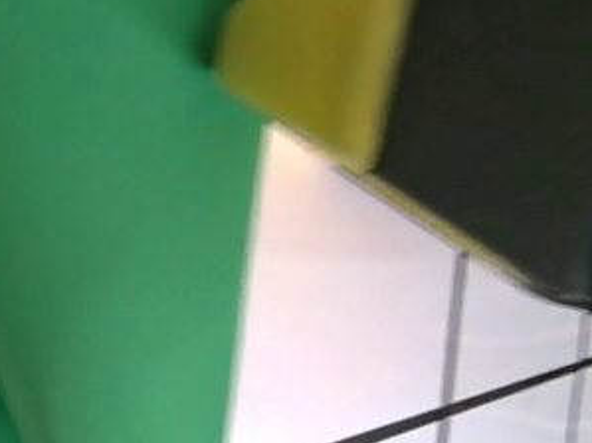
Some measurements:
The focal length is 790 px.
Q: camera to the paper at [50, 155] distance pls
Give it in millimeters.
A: The camera is separated from the paper at [50, 155] by 122 mm.
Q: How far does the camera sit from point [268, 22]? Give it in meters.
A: From where the picture was taken, point [268, 22] is about 0.131 m away.
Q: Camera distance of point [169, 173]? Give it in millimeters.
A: Relative to the camera, point [169, 173] sits at a depth of 142 mm.
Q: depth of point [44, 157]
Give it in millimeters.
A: Seen from the camera, point [44, 157] lies at a depth of 121 mm.
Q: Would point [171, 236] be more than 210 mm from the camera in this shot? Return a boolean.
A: False
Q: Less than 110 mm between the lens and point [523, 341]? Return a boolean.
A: False
